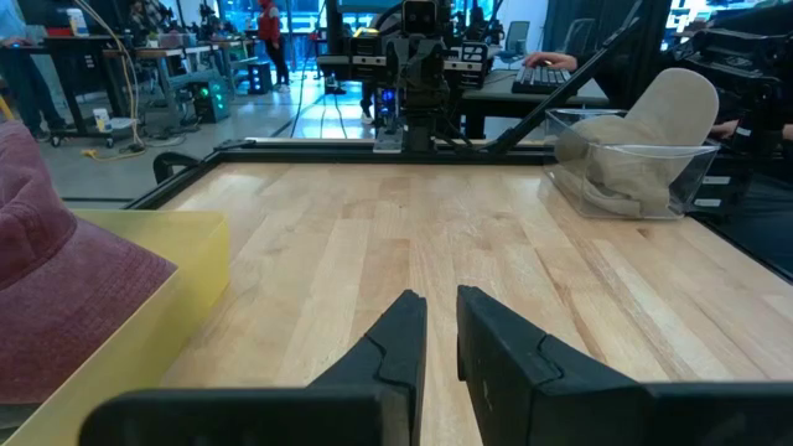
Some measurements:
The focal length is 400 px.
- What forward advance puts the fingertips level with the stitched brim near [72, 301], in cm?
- about 11.9 centimetres
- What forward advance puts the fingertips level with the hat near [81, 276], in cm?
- about 13.6 centimetres
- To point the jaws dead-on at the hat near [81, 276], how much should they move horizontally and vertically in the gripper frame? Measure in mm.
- 220 millimetres left / 64 millimetres down
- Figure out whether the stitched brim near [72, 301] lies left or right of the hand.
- left
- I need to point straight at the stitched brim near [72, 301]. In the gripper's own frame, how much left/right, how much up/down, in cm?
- 21.4 centimetres left / 7.3 centimetres down
